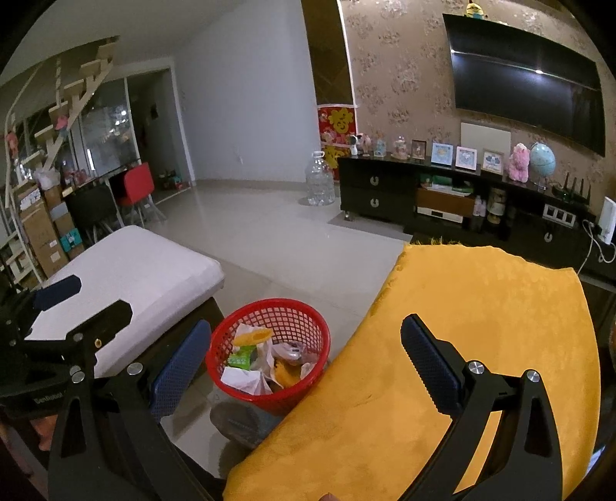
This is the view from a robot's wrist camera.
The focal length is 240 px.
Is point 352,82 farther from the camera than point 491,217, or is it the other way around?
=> Point 352,82.
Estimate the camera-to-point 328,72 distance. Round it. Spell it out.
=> One hundred thirty-eight centimetres.
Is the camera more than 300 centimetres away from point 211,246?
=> No.
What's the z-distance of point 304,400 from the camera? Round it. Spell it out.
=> Twenty-seven centimetres.
